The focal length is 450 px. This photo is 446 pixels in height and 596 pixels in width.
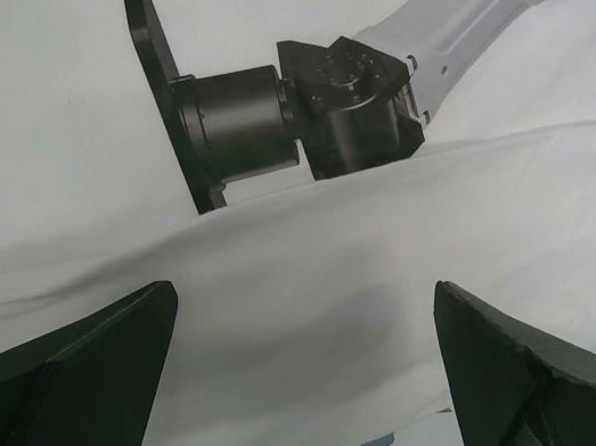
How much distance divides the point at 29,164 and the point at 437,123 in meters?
0.154

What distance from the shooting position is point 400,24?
0.585ft

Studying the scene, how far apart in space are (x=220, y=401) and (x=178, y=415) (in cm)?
1.6

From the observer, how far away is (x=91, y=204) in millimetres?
158

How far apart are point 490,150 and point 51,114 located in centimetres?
17.3

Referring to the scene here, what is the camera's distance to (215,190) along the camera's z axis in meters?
0.167

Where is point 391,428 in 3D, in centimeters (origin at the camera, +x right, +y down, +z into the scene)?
(4.1, 9.1, 19.3)

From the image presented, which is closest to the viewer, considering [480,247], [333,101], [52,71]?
[52,71]

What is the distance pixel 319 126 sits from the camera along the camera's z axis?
0.174 meters

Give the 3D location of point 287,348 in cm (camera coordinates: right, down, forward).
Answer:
(-0.4, 5.0, 17.9)

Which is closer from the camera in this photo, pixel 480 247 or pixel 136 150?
pixel 136 150

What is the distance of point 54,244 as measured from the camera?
0.157 metres

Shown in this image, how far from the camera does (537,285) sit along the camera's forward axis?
204mm

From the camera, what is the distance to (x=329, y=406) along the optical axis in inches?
7.30

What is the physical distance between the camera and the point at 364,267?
18.4 centimetres

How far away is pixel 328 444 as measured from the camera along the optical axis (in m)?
0.187

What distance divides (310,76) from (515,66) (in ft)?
0.316

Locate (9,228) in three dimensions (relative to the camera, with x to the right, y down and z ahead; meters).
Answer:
(-0.096, 0.002, 0.153)

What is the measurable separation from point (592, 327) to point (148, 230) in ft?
0.705

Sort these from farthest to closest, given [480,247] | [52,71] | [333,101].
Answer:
[480,247], [333,101], [52,71]

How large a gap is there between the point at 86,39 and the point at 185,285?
92 millimetres

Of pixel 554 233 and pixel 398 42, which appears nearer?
pixel 398 42

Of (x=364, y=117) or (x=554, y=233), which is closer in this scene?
(x=364, y=117)
